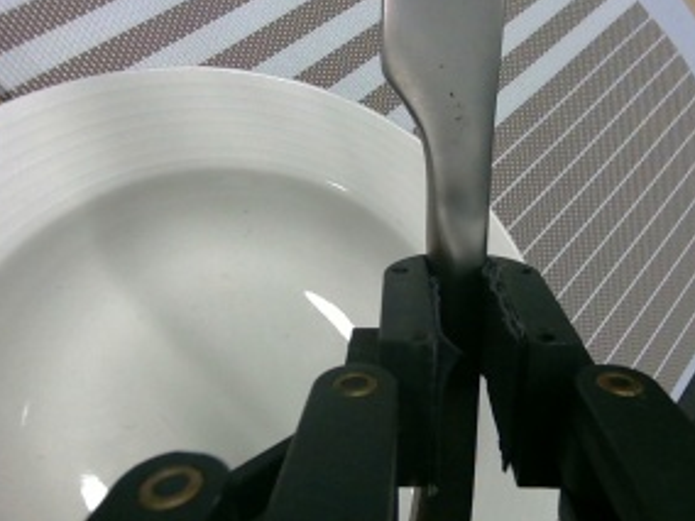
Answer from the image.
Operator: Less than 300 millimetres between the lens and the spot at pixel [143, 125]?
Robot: yes
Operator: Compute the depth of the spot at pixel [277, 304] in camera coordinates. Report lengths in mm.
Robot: roughly 185 millimetres
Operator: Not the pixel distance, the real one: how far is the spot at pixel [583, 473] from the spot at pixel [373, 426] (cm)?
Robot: roughly 2.8 centimetres
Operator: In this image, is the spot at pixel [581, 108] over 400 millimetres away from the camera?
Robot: no
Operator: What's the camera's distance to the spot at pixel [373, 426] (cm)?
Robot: roughly 6.1 centimetres
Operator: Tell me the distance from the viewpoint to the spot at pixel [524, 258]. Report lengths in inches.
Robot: roughly 8.9 inches
